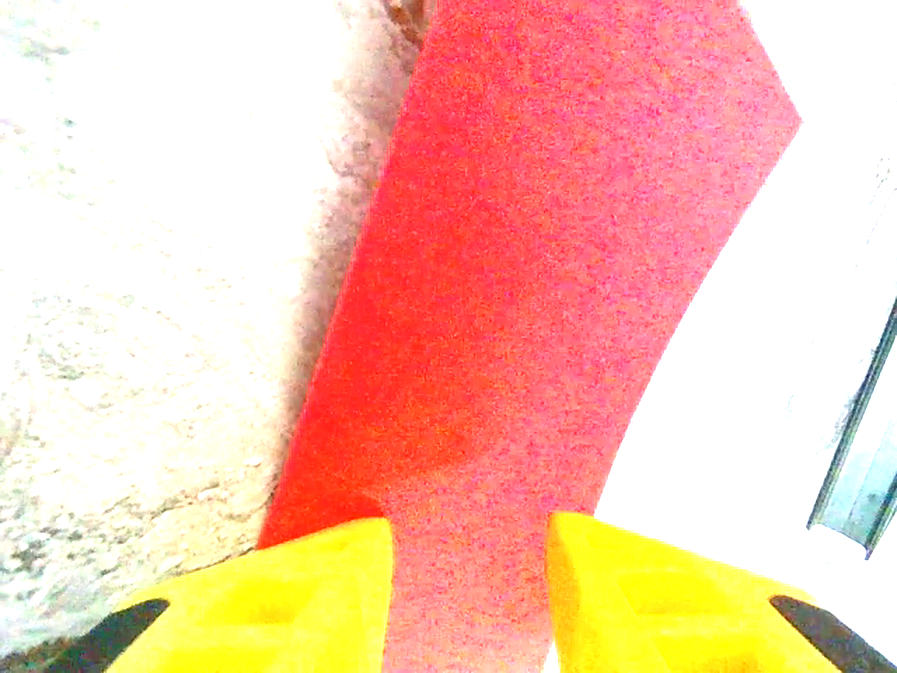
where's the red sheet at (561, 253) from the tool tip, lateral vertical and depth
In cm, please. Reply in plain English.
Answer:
1.7 cm right, 4.3 cm up and 2.5 cm forward in the gripper frame.
